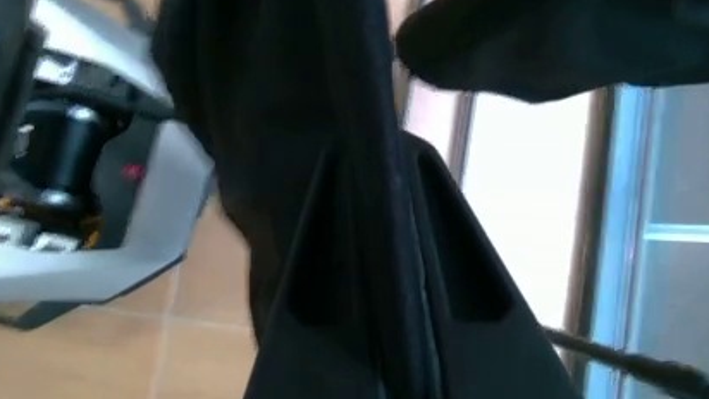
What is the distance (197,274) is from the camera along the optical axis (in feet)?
3.905

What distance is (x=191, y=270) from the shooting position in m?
1.188

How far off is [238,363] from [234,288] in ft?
0.535

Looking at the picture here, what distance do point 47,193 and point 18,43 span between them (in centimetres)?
63.0

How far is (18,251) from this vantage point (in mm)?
902

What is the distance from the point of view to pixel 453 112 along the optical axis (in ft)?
4.253

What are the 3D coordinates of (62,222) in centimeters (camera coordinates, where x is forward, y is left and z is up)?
(98.6, 52.6, -4.2)

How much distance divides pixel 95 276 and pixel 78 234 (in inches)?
4.28

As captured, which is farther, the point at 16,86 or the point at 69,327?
the point at 69,327

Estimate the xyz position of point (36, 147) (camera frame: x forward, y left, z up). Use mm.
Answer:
(920, 540, 89)

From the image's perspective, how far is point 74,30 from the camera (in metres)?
0.903

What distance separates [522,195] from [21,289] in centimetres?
105.1

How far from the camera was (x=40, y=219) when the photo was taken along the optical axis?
98.0 cm

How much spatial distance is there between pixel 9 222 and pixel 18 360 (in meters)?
0.345

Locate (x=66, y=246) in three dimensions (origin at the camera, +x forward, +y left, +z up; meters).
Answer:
(0.967, 0.509, -0.084)

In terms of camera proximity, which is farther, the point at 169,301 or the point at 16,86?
the point at 169,301

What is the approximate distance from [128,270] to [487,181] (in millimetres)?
807

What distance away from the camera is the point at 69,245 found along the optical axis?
0.971 metres

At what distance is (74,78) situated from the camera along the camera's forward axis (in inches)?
36.40

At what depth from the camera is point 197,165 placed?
3.152ft
